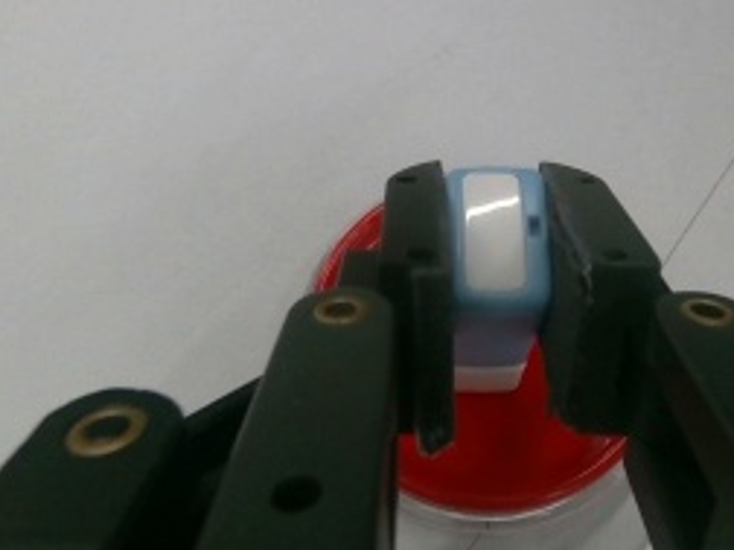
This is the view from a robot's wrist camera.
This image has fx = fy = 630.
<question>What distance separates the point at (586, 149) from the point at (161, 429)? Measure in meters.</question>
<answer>0.139</answer>
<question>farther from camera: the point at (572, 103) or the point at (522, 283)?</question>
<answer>point at (572, 103)</answer>
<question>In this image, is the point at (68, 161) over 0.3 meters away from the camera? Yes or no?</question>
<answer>No</answer>
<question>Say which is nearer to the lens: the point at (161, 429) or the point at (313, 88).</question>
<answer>point at (161, 429)</answer>
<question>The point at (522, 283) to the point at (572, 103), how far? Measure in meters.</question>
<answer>0.100</answer>
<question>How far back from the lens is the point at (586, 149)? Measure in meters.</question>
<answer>0.167</answer>
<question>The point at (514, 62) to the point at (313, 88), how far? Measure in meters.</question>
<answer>0.060</answer>
